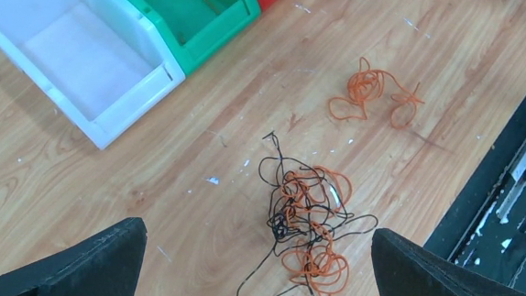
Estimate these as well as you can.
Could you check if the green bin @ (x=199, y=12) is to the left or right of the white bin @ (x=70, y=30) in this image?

right

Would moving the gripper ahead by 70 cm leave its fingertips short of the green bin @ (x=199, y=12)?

no

